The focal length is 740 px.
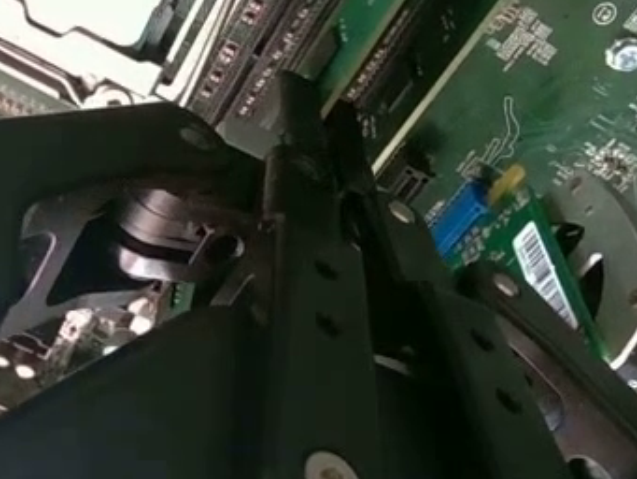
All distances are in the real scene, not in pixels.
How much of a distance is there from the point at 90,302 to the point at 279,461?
5.0 centimetres

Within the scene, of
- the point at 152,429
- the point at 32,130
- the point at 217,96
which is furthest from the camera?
the point at 217,96

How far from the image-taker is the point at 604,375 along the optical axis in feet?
0.384

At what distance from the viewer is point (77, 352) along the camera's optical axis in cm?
23.4

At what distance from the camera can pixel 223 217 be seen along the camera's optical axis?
115 millimetres

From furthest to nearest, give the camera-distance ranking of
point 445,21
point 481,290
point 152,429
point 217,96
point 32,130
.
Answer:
point 217,96
point 445,21
point 481,290
point 32,130
point 152,429

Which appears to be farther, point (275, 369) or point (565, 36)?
point (565, 36)

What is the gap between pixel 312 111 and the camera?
0.491 ft

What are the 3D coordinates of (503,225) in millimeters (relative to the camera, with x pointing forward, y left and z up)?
(177, -43, 4)

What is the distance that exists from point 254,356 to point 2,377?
17.8cm

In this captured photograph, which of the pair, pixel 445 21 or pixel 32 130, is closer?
pixel 32 130

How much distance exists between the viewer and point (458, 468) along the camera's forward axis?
3.30 inches

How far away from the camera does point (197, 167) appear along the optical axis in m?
0.112

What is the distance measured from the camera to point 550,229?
16.1 centimetres

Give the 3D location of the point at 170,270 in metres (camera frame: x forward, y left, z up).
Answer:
(0.112, 0.022, -0.005)

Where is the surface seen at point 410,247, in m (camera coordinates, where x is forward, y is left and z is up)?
(0.124, -0.015, -0.001)

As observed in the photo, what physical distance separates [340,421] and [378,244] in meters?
0.050

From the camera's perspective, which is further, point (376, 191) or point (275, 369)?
point (376, 191)

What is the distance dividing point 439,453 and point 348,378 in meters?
0.015

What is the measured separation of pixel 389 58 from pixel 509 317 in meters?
0.074

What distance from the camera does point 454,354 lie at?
9.4cm

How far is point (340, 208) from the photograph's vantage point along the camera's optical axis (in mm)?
133
